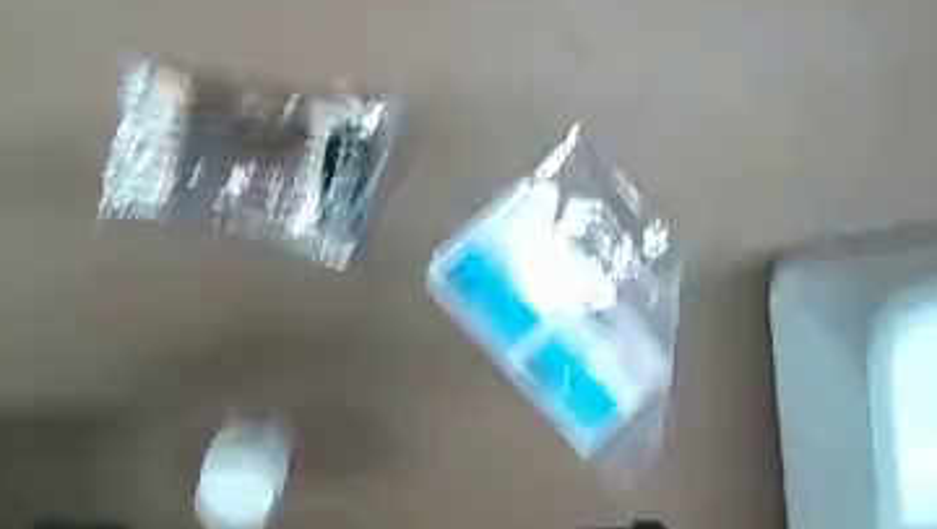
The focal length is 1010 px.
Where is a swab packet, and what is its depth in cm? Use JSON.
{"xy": [248, 160], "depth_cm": 42.8}
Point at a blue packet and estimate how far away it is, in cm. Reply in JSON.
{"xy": [560, 295], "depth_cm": 43.2}
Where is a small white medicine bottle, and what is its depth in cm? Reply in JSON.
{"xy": [243, 472], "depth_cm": 37.2}
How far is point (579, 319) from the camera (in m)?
0.433
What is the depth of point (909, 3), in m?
0.413
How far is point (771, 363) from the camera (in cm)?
43.4
